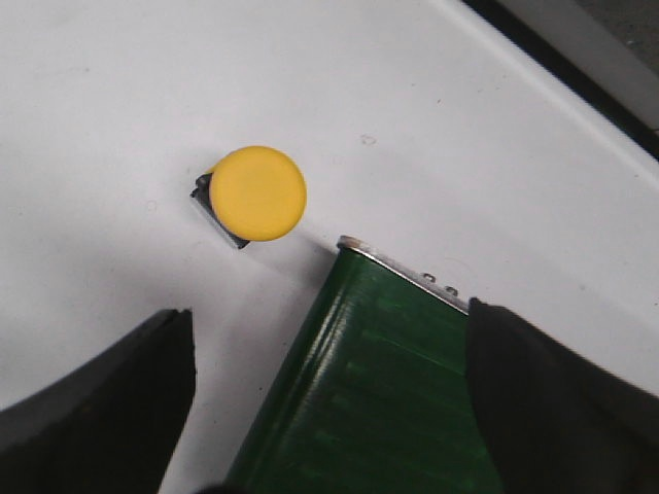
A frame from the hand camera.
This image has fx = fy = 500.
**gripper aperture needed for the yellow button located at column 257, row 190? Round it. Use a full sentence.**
The yellow button located at column 257, row 190 has a width of 0.04m.

